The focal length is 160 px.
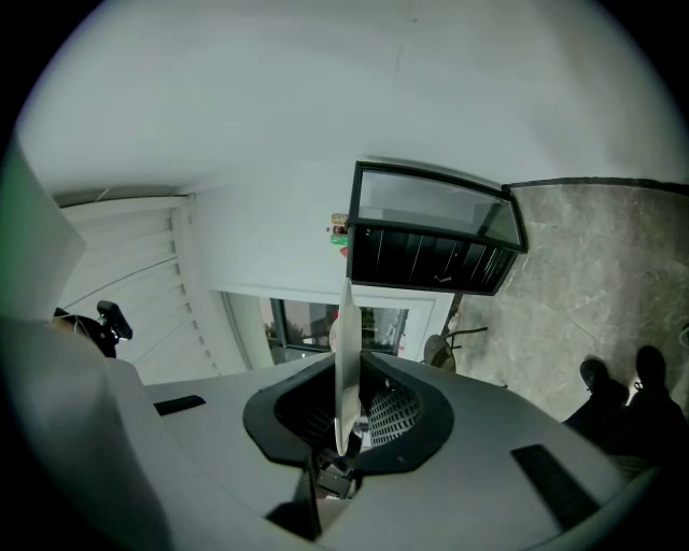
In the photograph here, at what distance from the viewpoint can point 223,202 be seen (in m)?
1.141

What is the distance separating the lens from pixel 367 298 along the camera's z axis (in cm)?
134.6

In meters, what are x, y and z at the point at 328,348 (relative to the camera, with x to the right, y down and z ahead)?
(-0.301, 0.936, 1.886)

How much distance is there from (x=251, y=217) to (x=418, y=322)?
171.2 centimetres

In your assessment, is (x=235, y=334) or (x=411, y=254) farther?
(x=235, y=334)

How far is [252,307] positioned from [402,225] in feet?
5.906

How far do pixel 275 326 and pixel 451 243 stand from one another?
1.973 m

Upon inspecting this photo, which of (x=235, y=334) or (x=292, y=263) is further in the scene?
(x=235, y=334)

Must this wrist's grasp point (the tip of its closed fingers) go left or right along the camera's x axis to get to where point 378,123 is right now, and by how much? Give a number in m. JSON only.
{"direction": "right", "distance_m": 0.094}

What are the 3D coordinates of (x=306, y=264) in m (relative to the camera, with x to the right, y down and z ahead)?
(-0.371, -0.060, 1.255)

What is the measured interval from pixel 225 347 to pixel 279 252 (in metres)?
1.659

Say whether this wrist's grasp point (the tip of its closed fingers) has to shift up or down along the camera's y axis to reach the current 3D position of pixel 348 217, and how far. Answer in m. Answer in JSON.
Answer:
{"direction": "up", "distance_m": 0.289}

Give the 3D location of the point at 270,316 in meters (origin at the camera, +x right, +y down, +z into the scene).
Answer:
(-0.963, 0.525, 1.750)

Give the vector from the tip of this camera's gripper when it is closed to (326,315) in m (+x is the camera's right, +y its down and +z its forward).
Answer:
(-0.290, 0.436, 1.660)

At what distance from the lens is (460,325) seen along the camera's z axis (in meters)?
1.281

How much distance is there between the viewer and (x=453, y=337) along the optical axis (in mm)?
962

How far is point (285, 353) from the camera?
6.212 ft

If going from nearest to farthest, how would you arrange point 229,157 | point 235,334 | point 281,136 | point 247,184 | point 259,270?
point 281,136 → point 229,157 → point 247,184 → point 259,270 → point 235,334

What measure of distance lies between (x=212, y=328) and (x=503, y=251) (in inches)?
112.88

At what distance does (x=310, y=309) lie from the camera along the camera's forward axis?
1747 millimetres

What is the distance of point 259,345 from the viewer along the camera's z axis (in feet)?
6.087

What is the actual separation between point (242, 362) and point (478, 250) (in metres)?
3.001

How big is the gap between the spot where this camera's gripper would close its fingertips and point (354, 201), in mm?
721

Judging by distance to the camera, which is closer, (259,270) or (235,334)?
(259,270)

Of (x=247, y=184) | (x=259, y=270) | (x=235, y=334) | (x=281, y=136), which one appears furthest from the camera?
(x=235, y=334)

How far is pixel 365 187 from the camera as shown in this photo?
78.9cm

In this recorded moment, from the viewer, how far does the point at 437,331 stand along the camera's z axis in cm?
142.6
